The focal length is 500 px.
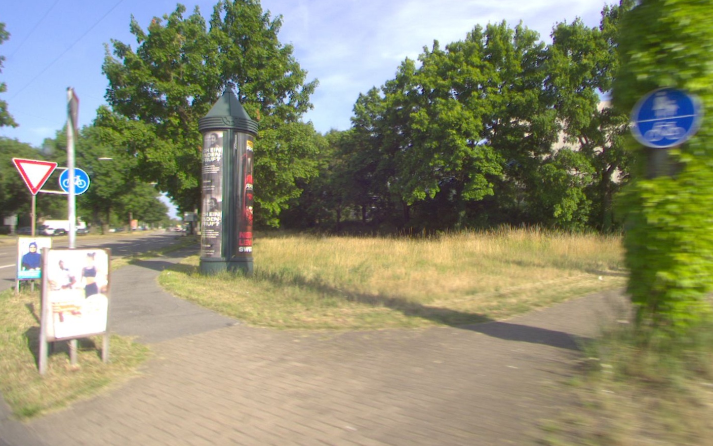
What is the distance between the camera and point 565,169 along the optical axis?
2929 cm

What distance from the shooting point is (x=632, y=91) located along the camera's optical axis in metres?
5.18

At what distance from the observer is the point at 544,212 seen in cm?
2948

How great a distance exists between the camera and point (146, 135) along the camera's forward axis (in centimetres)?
2132

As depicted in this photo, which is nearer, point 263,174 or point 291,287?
point 291,287

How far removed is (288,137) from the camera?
20869 mm

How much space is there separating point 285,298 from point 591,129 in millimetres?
23426

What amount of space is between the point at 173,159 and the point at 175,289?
928 centimetres

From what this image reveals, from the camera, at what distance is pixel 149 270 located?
17.8 m

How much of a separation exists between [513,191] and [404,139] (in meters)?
10.8

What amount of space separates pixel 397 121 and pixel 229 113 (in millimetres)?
22608

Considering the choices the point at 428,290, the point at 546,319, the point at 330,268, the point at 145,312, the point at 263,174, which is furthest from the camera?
the point at 263,174

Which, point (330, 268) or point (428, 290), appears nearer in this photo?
point (428, 290)

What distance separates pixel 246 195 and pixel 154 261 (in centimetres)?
1041

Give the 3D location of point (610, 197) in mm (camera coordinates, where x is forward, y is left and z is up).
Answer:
(28048, -14322, 1366)

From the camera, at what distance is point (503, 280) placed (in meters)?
11.7

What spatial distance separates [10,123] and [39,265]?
30621 millimetres

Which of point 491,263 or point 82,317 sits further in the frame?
point 491,263

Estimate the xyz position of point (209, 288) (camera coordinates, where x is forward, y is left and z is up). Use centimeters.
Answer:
(1160, 343, -146)

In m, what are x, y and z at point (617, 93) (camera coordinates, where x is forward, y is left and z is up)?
(5.35, -2.79, 1.33)

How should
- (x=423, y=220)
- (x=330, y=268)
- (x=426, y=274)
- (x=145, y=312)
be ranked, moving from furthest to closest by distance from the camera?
(x=423, y=220), (x=330, y=268), (x=426, y=274), (x=145, y=312)

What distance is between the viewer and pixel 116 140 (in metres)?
20.1

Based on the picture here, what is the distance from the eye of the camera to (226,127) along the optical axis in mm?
13820
